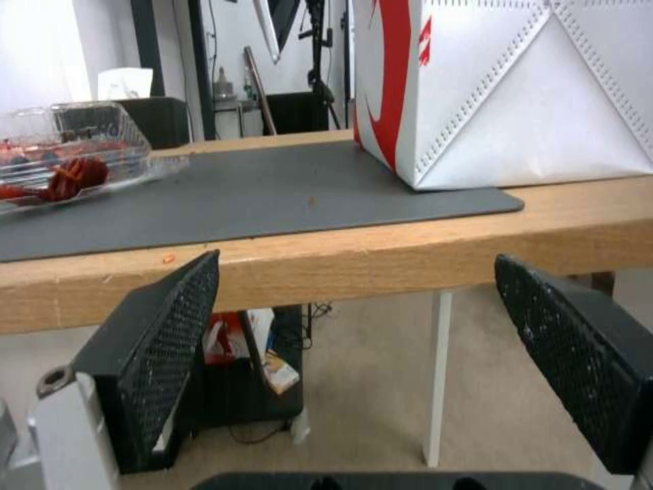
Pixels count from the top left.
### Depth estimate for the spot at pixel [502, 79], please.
Roughly 23.0 cm

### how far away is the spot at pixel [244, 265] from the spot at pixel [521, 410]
Roughly 124.5 cm

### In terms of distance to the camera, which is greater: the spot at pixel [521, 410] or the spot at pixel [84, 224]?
The spot at pixel [521, 410]

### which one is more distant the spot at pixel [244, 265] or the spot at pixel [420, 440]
The spot at pixel [420, 440]

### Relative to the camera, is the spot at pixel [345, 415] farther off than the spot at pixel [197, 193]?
Yes

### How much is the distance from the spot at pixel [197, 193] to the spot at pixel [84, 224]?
Roughly 8.9 cm

